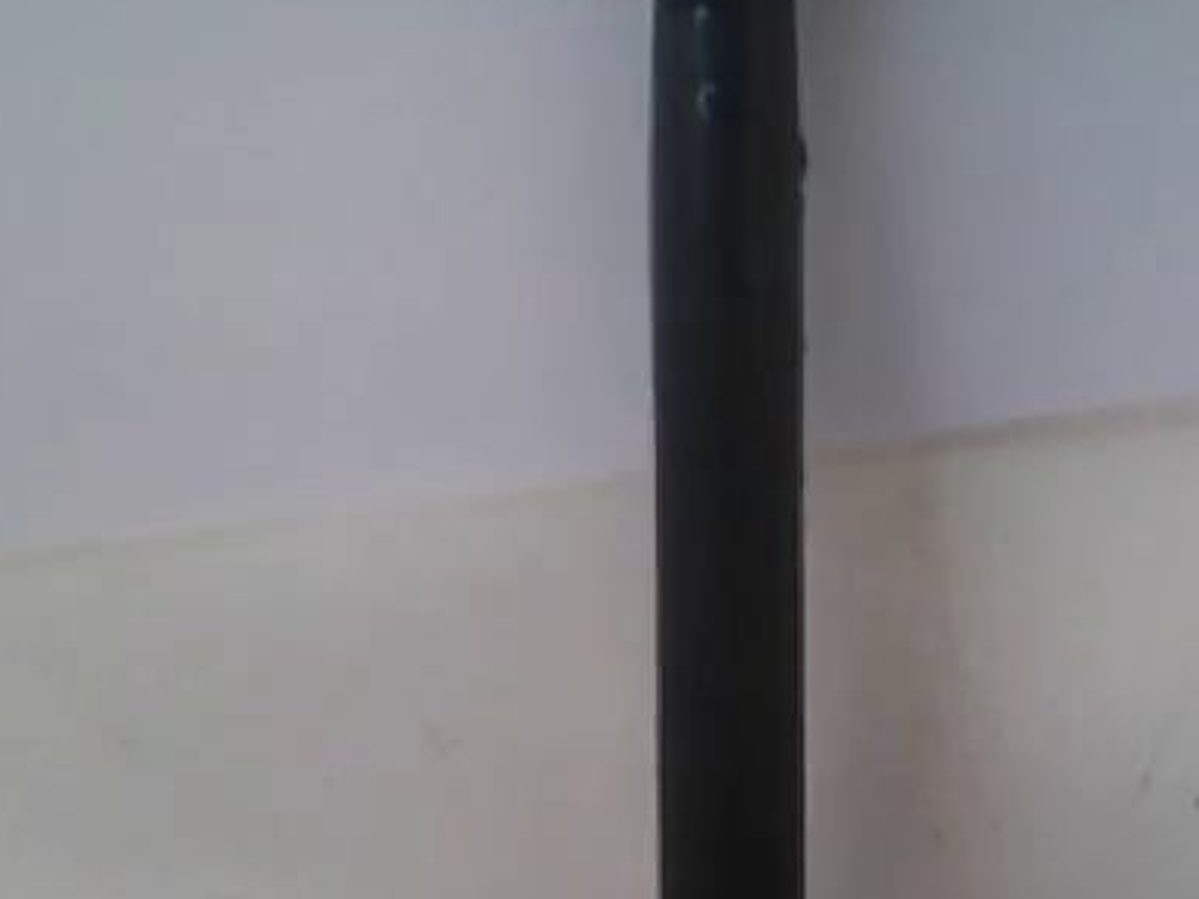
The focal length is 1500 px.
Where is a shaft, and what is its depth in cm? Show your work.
Pixel: (734, 532)
Endpoints: (659, 715), (803, 714)
Span in pixels = √((803 - 659)² + (715 - 714)²) = 144 px
Real span ≈ 1.0 cm
Depth = focal length × real span / span in pixels = 1500 × 1.0 / 144 = 10.4 cm
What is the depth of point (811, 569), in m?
0.14
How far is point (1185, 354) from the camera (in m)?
0.14
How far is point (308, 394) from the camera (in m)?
0.16
